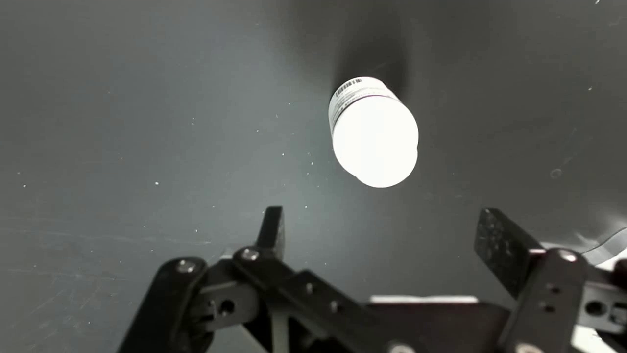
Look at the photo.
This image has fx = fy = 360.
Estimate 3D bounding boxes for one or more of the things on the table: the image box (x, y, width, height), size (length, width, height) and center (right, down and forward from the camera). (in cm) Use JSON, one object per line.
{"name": "white pill bottle", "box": [328, 77, 90, 111], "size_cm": [5.0, 5.0, 10.0], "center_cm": [3.7, -3.8, 25.5]}

